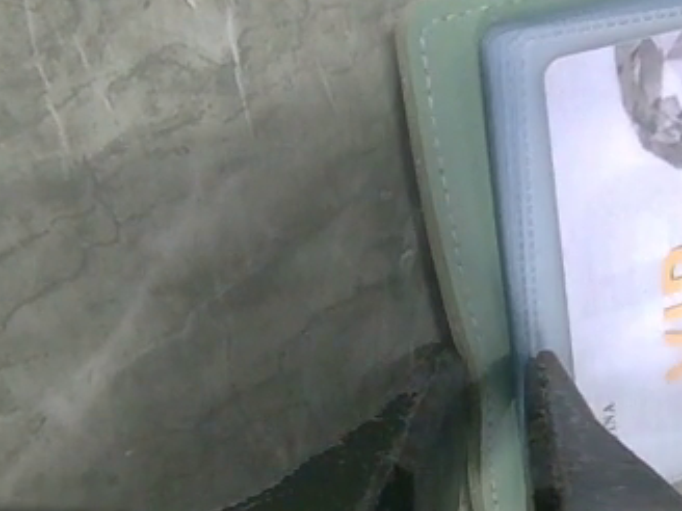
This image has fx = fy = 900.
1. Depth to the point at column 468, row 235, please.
0.140 m
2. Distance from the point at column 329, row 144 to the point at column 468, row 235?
0.026 m
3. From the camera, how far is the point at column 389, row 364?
0.148 m
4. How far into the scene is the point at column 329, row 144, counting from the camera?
0.133 m
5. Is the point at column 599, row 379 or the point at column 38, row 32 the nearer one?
The point at column 38, row 32
